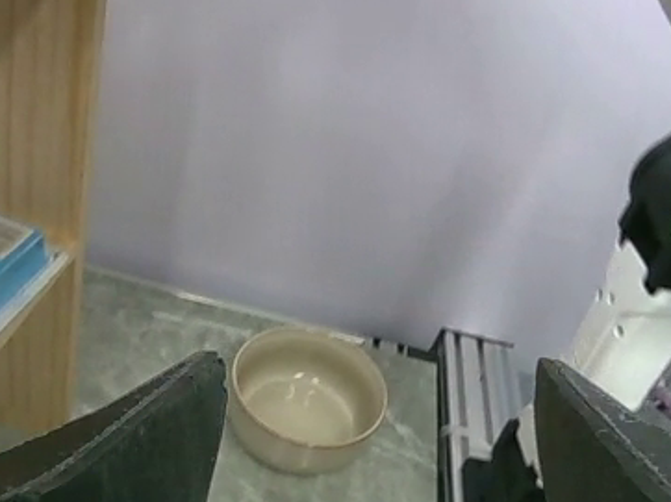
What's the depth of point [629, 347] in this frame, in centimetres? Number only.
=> 43.8
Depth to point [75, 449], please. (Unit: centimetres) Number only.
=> 9.5
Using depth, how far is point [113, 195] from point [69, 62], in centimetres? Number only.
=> 37.9
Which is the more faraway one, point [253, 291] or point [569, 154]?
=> point [253, 291]
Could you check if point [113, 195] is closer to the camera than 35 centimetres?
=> no
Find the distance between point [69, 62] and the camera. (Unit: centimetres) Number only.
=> 42.2
